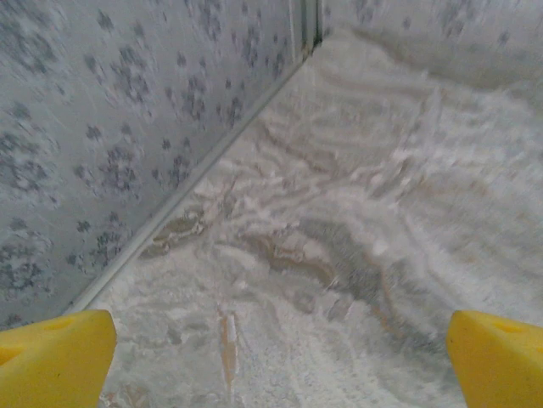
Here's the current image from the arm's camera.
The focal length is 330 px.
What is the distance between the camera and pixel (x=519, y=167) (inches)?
11.8
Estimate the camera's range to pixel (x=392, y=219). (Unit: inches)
11.1
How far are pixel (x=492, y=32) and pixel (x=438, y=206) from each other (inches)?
10.5
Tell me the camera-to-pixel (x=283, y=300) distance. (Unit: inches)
10.0
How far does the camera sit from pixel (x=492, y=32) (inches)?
15.6
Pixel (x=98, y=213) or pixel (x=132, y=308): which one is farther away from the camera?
pixel (x=98, y=213)
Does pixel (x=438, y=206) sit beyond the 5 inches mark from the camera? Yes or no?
yes
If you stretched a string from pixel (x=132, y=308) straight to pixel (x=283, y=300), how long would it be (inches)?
4.7
